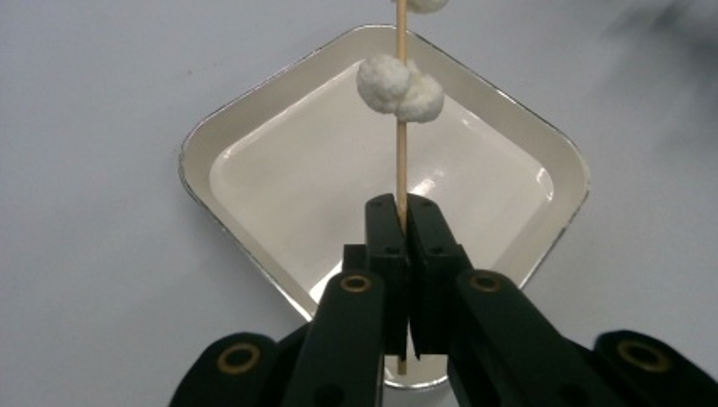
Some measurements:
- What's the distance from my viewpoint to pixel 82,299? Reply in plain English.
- 14.4 cm, roughly.
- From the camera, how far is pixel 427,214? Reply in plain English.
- Depth: 9.3 cm.
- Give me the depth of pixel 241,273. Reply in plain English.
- It's 15.5 cm away.
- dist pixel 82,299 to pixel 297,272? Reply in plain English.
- roughly 8.5 cm
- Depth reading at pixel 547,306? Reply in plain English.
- Close to 16.1 cm.
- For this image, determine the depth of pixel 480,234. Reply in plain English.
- 17.1 cm.
